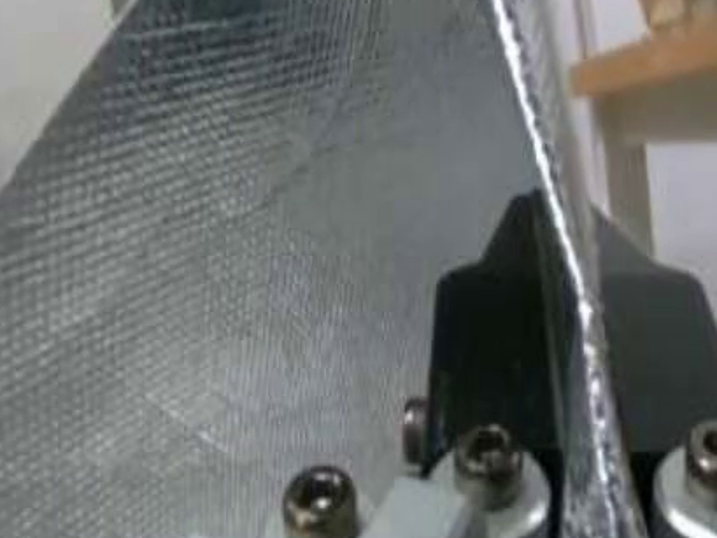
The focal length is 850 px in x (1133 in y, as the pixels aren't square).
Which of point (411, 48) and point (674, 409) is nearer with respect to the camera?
point (674, 409)

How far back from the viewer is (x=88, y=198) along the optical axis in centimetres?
16.9

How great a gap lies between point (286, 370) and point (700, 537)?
107mm

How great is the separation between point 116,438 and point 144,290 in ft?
0.08

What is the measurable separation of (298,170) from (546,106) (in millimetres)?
66

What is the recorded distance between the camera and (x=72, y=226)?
0.17 meters

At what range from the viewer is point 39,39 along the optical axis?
318.1 centimetres

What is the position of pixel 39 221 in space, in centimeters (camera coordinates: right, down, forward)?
(-5.9, -0.7, 16.8)

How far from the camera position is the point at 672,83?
487 millimetres

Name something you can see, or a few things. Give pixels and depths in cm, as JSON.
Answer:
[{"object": "silver foil", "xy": [251, 284], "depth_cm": 17.7}]

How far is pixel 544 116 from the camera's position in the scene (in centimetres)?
11.7

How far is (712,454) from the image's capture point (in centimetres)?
9.2

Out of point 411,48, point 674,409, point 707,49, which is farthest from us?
point 707,49

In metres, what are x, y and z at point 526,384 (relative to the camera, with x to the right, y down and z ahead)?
(0.021, 0.011, 0.105)

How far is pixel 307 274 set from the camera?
17.7 centimetres

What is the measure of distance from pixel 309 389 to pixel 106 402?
0.129 ft

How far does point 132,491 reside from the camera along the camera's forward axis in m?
0.18

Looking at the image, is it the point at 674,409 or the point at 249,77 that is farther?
the point at 249,77
